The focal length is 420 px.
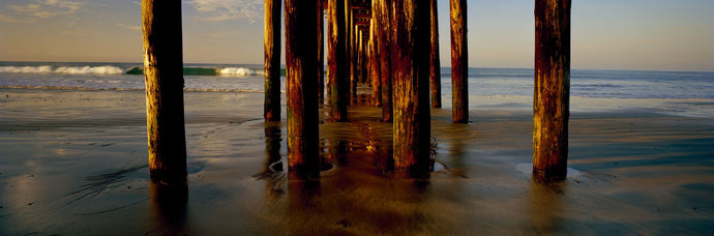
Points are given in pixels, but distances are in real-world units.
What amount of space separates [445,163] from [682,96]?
1877 cm

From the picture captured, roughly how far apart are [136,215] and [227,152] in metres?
1.95

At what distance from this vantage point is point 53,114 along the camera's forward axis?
7.98 metres

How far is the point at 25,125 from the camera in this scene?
6.41 metres

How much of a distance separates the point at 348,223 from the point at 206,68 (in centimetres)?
4560

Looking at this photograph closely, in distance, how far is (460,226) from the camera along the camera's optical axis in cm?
247

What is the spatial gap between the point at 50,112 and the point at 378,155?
757 cm

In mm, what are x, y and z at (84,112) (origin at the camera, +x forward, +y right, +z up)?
(8531, -5584, 117)

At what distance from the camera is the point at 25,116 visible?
7.55 m

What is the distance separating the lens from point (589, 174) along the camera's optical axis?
11.8 feet

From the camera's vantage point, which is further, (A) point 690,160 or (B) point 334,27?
(B) point 334,27

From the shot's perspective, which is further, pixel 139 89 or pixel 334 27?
pixel 139 89

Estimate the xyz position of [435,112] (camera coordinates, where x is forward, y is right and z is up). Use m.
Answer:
(8.65, 1.62, 0.12)

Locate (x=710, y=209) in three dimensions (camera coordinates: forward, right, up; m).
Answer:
(2.75, 2.34, -0.61)

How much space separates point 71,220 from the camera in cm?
247

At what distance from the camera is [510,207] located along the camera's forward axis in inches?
109

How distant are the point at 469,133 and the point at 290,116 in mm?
3403

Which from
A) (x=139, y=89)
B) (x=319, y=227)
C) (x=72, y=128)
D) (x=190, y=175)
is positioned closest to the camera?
(x=319, y=227)

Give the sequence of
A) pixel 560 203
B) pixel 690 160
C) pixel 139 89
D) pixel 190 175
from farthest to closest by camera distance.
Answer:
pixel 139 89 > pixel 690 160 > pixel 190 175 > pixel 560 203

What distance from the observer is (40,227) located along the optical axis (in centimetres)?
238

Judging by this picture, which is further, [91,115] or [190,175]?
[91,115]

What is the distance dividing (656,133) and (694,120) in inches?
114

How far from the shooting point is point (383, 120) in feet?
22.6
